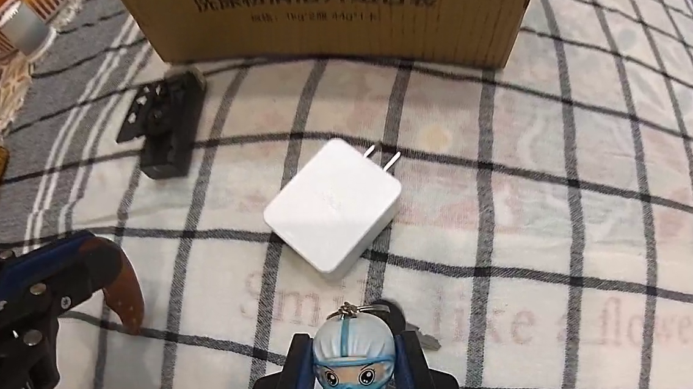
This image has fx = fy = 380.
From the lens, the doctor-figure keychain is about 0.11 m away.
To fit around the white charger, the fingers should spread 0.05 m.
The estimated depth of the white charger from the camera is 0.17 m.
